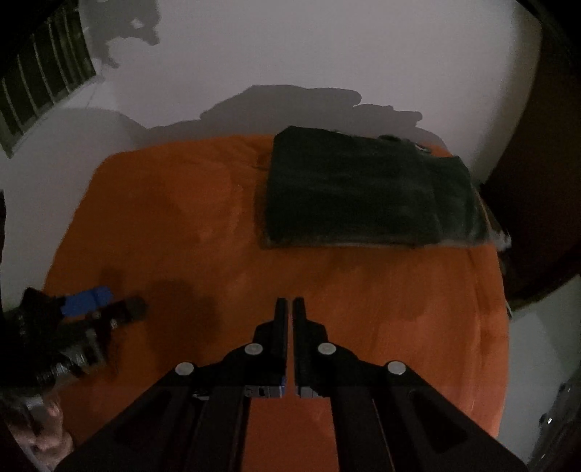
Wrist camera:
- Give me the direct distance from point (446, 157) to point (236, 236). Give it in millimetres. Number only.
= 605
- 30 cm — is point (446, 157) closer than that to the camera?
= no
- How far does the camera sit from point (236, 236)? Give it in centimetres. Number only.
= 47.4
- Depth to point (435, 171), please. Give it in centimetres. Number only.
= 43.5
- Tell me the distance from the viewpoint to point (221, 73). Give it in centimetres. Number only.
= 58.0
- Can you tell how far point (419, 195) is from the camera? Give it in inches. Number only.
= 15.5
